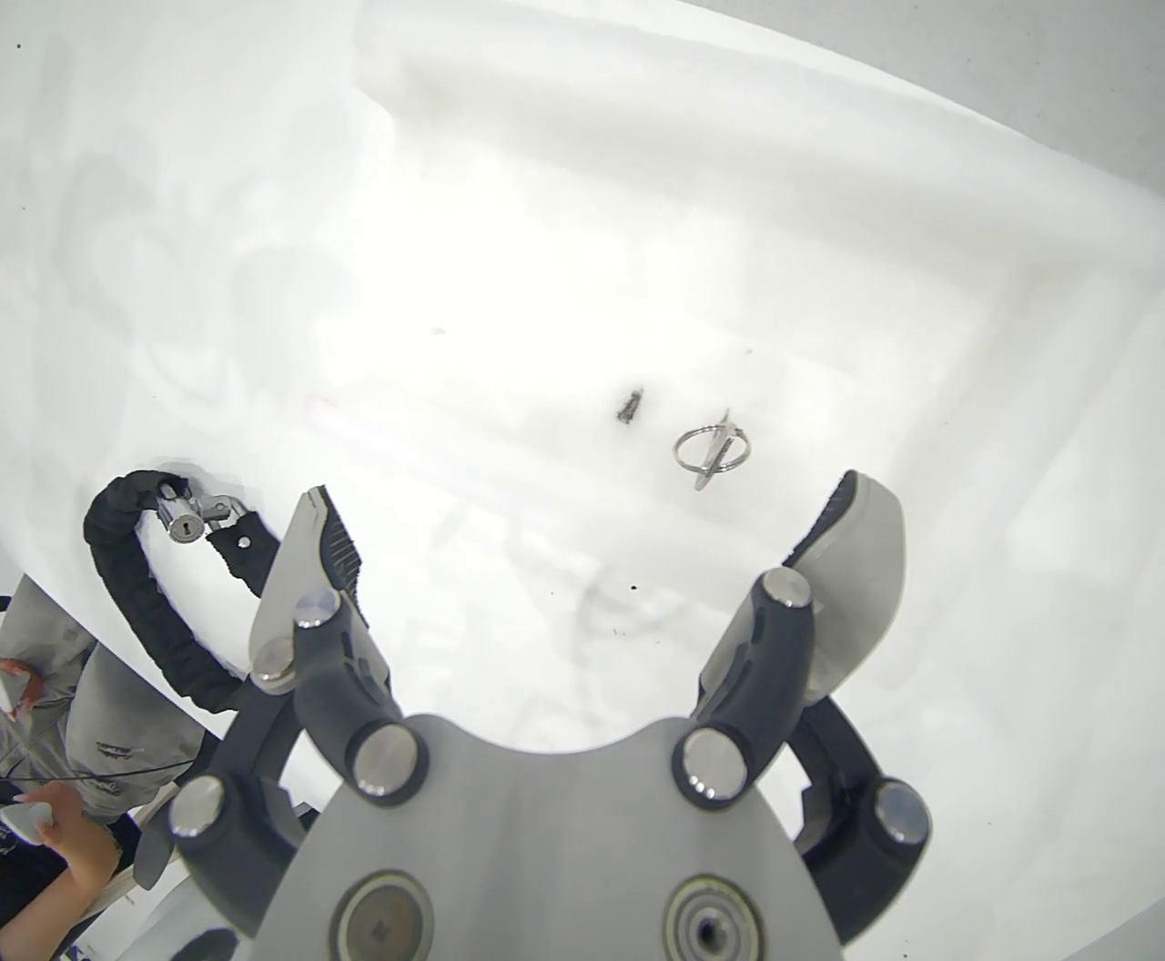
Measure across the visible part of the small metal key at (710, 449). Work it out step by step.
Real span ~ 2.8 cm
Edges: (682, 468), (743, 429)
Span in pixels = sqrt((743 - 682)**2 + (468 - 429)**2) = 72 px
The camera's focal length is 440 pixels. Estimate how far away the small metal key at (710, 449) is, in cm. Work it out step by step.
Depth = focal length * real span / span in pixels = 440 * 2.8 / 72 = 17.1 cm
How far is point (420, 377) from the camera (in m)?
0.210
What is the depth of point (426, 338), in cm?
19.8
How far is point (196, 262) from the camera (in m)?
0.241
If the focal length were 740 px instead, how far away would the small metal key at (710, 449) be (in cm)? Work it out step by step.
Depth = focal length * real span / span in pixels = 740 * 2.8 / 72 = 28.8 cm
